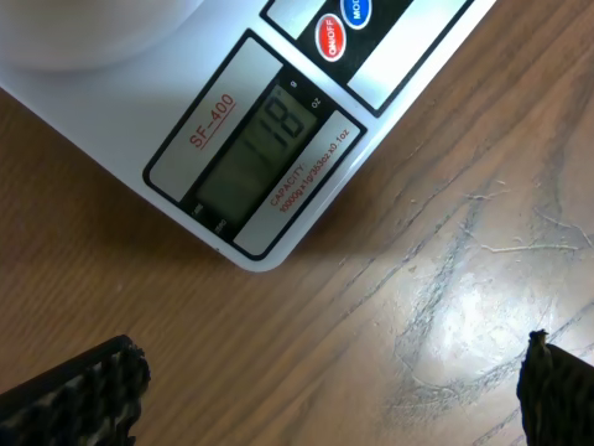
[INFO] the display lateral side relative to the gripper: Left
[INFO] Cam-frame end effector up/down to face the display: Up
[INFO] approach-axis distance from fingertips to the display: 8cm
